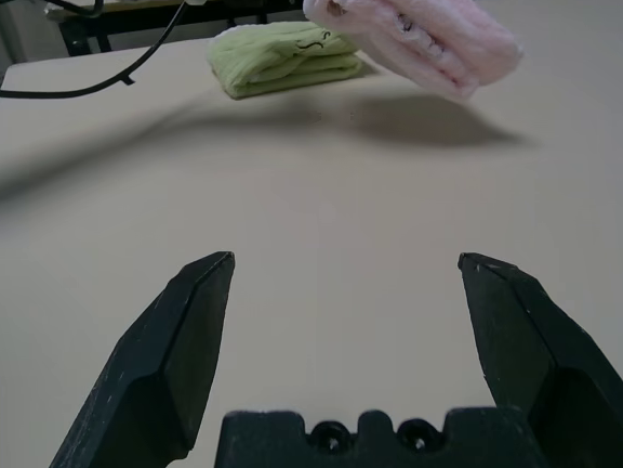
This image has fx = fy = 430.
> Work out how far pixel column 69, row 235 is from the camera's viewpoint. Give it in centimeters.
27.0 centimeters, roughly.
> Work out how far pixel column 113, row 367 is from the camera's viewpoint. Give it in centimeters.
Estimated at 7.6 centimeters.
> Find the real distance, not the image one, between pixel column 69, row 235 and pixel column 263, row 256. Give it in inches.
About 5.1 inches, straight-line.
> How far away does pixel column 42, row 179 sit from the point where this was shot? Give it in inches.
About 12.7 inches.
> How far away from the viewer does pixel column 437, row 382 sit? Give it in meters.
Somewhere near 0.188 meters.
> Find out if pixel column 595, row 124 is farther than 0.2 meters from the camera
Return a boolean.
True
